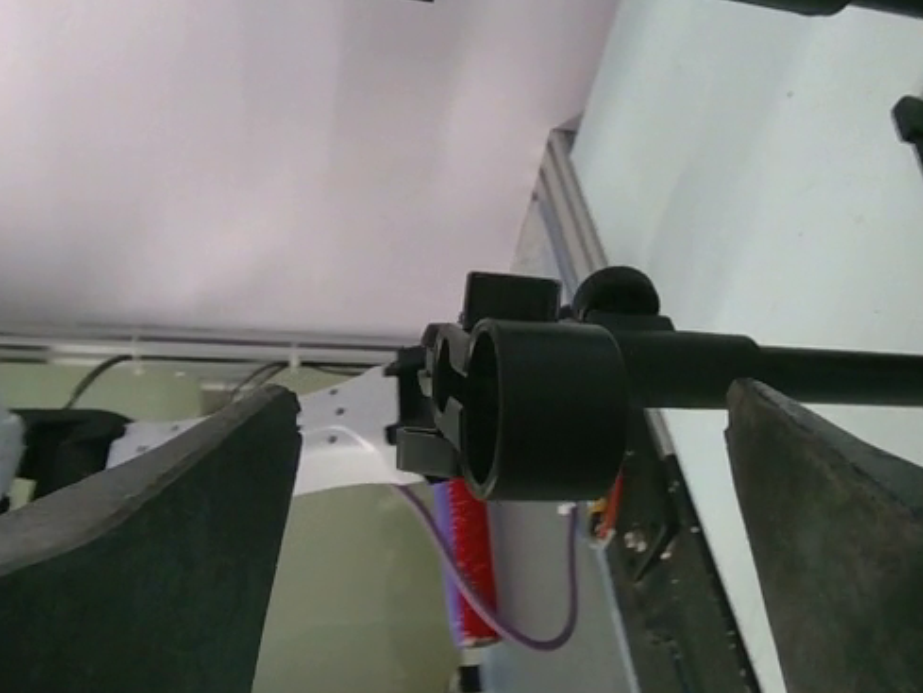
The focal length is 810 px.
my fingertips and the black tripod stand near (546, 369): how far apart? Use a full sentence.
The black tripod stand near (546, 369) lies roughly 3.1cm from the fingertips.

